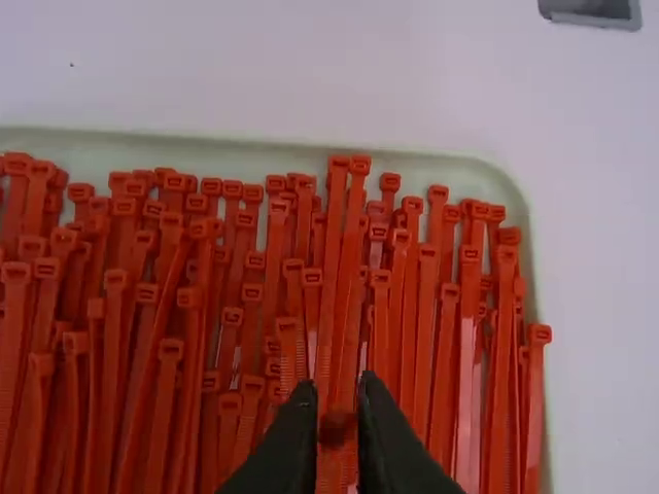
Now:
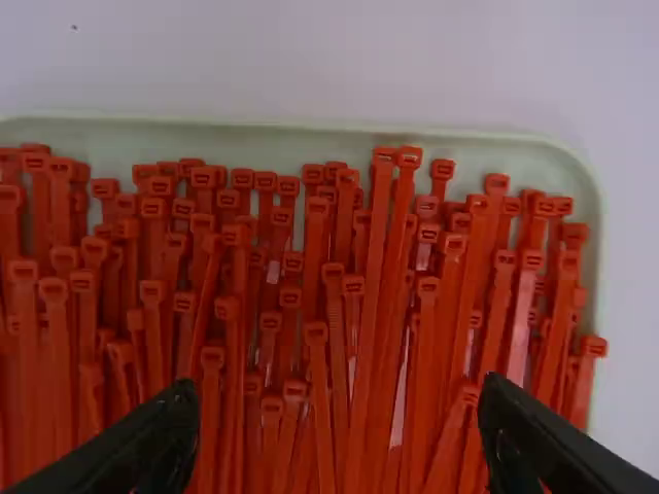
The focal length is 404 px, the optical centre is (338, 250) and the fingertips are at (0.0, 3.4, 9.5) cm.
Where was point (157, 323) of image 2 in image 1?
[117, 311]
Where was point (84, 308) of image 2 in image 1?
[45, 294]
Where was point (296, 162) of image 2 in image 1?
[260, 174]
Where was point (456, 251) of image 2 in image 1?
[404, 245]
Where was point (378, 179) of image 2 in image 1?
[333, 184]
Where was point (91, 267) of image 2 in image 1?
[57, 256]
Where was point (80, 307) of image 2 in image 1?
[41, 293]
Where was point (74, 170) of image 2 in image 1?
[53, 173]
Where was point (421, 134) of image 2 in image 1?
[370, 149]
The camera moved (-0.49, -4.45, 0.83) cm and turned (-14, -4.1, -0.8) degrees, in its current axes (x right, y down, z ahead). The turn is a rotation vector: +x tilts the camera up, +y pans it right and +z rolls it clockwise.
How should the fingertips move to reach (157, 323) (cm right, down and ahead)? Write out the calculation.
Match in image 1: (117, 311)
Lens distortion: small
Corrected for the turn = (117, 311) rotated by (14, 4.1, 0.8) degrees = (154, 209)
Shift in y = 209 - 323 = -114 px
Pixels from centre = 209 - 250 = -41 px
Depth = (focal length · move down - pixels from centre · move ahead) / shift = (404 · (-4.45) - (-41) · 0.83) / (-114) = (-1797.8 - (-34.03)) / (-114) = -1763.77 / (-114) = 15.5 cm
Right of the camera = (x - centre x) · depth / focal length = (157 - 338) · 15.5 / 404 = -6.9 cm
Down from the camera = (y - centre y) · depth / focal length = (323 - 250) · 15.5 / 404 = 2.8 cm
From the fingertips = (right, down, depth) - fingertips = (-6.9, 2.8, 15.5) - (0.0, 3.4, 9.5) = (-6.9, -0.6, 6.0) cm
Between the fingers? no
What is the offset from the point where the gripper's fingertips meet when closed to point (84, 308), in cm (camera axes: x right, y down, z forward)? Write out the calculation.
Match in image 1: (45, 294)
Lens distortion: small
Corrected for the turn = (45, 294) rotated by (14, 4.1, 0.8) degrees = (86, 191)
Shift in y = 191 - 308 = -117 px
Pixels from centre = 191 - 250 = -59 px
Depth = (focal length · move down - pixels from centre · move ahead) / shift = (404 · (-4.45) - (-59) · 0.83) / (-117) = (-1797.8 - (-48.97)) / (-117) = -1748.83 / (-117) = 14.9 cm
Right of the camera = (x - centre x) · depth / focal length = (84 - 338) · 14.9 / 404 = -9.4 cm
Down from the camera = (y - centre y) · depth / focal length = (308 - 250) · 14.9 / 404 = 2.1 cm
From the fingertips = (right, down, depth) - fingertips = (-9.4, 2.1, 14.9) - (0.0, 3.4, 9.5) = (-9.4, -1.3, 5.4) cm
Between the fingers? no
